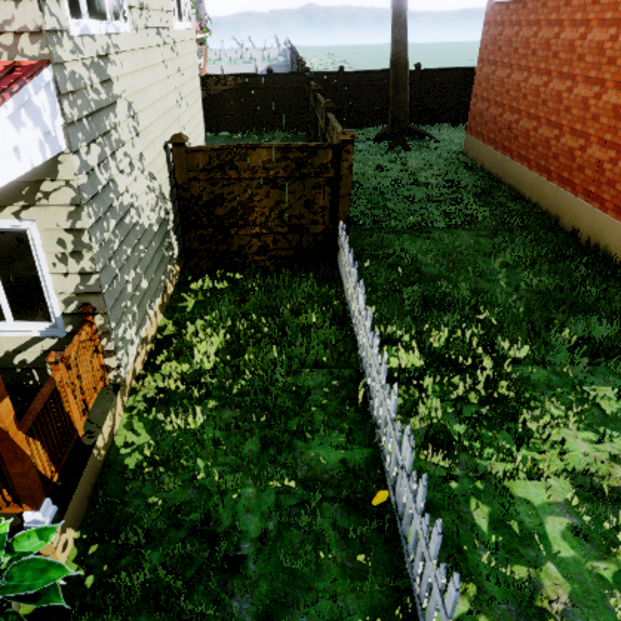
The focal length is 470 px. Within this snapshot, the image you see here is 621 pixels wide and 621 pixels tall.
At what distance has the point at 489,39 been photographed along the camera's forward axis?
45.3ft

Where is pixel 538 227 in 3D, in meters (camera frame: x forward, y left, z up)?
(10.66, -4.87, 1.84)

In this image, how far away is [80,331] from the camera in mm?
4834

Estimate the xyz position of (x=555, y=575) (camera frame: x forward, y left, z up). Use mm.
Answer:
(4331, -2005, -2187)

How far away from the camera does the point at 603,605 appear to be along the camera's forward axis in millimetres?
4156

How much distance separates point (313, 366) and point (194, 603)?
3.14m

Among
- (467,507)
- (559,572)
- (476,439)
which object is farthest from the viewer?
(476,439)

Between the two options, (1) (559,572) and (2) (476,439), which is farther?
(2) (476,439)

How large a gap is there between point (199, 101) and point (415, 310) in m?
7.35

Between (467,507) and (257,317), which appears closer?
(467,507)

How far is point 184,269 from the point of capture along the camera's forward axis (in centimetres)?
893

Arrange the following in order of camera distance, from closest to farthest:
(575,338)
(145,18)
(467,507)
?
(467,507) → (145,18) → (575,338)

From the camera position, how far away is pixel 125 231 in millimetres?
5595

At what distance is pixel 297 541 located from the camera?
14.6 ft

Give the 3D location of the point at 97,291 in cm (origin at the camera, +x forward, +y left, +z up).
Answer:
(488, 230, 21)

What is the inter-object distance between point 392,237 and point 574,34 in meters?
5.58

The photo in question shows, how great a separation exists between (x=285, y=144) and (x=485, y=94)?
945 cm

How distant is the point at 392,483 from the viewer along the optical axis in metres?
4.82

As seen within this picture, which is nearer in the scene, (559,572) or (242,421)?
(559,572)

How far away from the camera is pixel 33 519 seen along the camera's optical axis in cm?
394

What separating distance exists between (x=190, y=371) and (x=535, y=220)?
863cm

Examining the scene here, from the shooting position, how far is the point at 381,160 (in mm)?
15255

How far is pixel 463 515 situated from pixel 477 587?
66 cm
